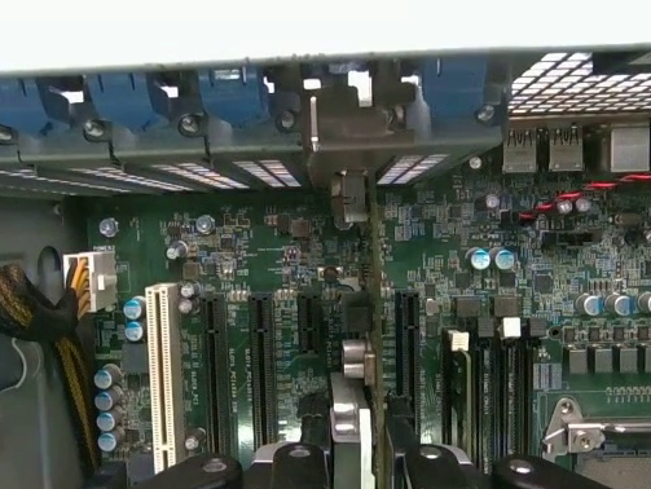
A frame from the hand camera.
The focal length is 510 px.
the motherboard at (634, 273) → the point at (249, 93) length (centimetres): 19.0
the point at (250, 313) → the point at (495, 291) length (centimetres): 10.2
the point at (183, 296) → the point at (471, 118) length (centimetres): 14.6
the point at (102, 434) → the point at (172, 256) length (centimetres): 8.4
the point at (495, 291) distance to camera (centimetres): 21.4
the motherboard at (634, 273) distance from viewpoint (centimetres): 21.2
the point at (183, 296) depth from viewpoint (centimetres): 21.1
